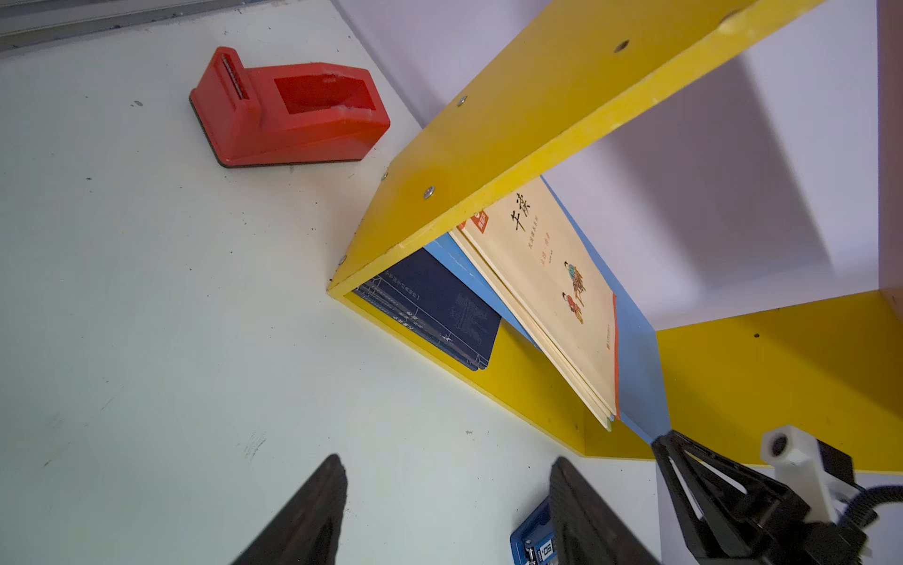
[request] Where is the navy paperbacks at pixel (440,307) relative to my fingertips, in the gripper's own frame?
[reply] left by 7 mm / down by 92 mm / forward by 248 mm
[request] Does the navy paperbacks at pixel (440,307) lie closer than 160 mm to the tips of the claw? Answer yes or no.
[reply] no
